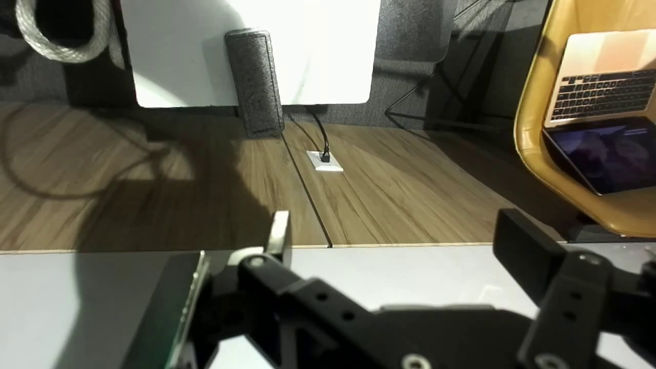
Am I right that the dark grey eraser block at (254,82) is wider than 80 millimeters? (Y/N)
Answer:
N
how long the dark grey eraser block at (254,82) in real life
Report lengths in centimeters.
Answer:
around 12.9 centimeters
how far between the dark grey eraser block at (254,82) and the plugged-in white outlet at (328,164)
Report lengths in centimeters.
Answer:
around 69.8 centimeters
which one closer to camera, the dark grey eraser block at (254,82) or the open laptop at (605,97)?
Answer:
the dark grey eraser block
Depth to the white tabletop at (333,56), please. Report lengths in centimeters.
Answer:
around 47.9 centimeters
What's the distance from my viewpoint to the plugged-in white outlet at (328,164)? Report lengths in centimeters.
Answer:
around 114.5 centimeters
